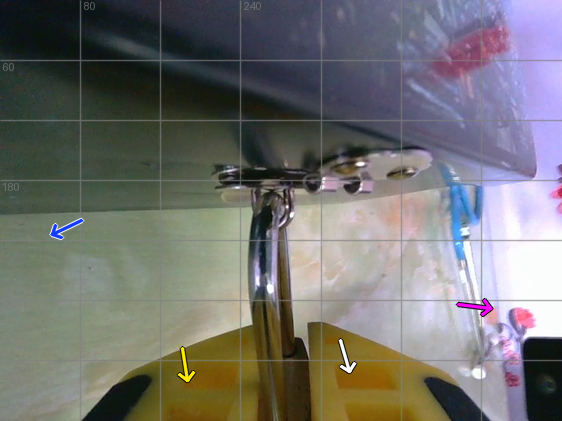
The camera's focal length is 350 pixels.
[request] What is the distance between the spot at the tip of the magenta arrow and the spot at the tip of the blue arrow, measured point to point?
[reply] 49.9 cm.
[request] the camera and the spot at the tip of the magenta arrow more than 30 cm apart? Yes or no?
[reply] Yes.
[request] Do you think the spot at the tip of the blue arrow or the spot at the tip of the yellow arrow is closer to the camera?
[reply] The spot at the tip of the yellow arrow.
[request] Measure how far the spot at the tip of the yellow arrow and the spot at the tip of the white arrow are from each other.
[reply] 3.2 cm.
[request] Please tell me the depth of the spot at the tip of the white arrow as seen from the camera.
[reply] 6.9 cm.
